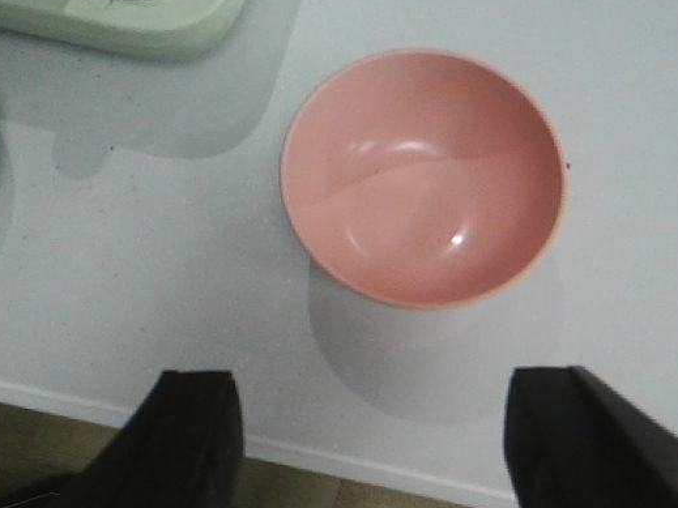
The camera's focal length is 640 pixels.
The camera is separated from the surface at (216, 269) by 35 centimetres.
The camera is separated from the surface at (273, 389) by 33 centimetres.
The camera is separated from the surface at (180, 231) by 36 centimetres.
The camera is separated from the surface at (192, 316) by 34 centimetres.
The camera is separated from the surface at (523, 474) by 10 centimetres.
